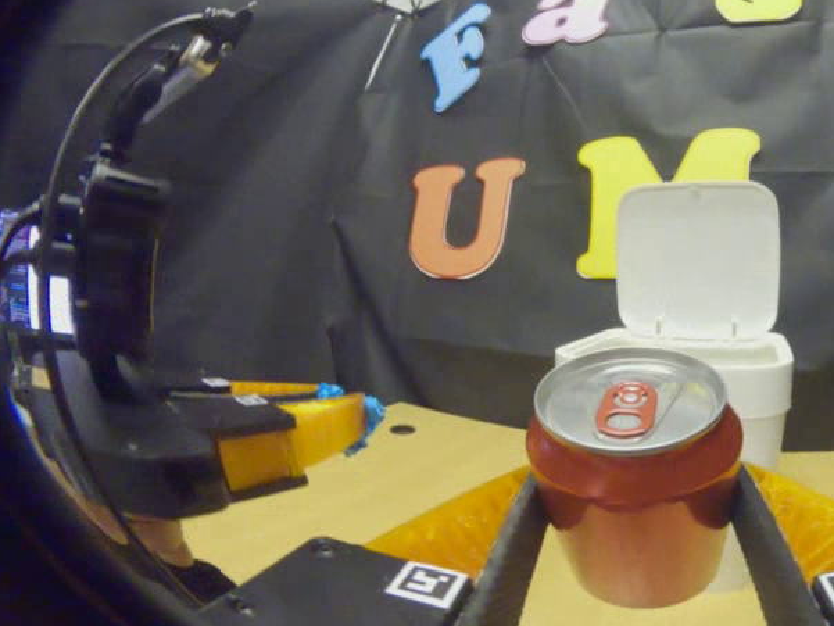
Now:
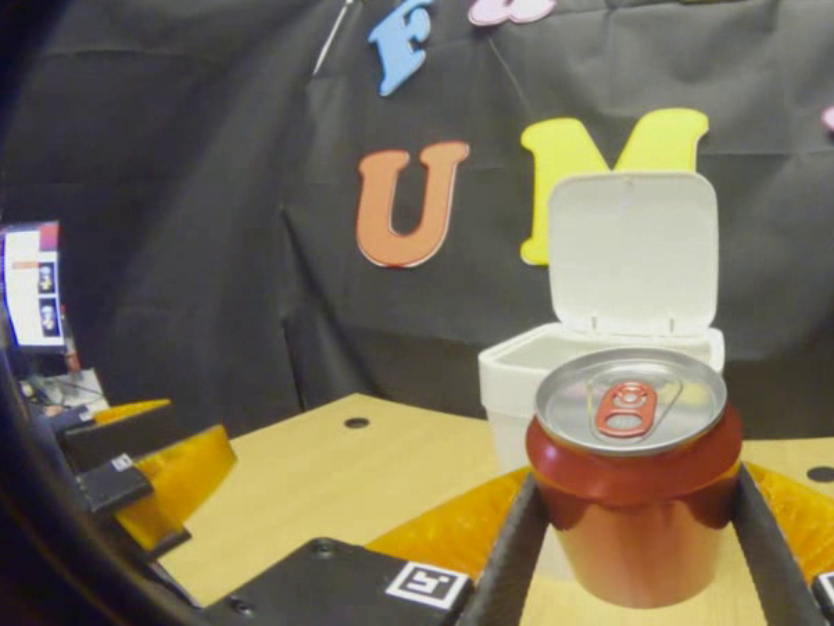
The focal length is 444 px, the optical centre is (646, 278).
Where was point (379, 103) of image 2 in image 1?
[433, 119]
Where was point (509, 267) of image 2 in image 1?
[566, 279]
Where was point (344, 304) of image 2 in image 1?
[395, 314]
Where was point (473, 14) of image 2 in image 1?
[527, 34]
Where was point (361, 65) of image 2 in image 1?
[414, 82]
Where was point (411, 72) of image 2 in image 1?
[465, 90]
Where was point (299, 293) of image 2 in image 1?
[347, 302]
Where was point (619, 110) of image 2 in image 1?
[673, 129]
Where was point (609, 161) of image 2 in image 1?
[665, 178]
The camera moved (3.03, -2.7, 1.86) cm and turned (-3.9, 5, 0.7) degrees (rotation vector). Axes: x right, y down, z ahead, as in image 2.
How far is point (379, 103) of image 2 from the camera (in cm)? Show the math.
Match in image 1: (433, 119)
Lens distortion: too large to triangulate
Depth by eye ≈ 88.2 cm
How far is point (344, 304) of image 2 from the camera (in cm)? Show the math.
Match in image 1: (395, 314)
Lens distortion: too large to triangulate
Depth by eye ≈ 87.3 cm
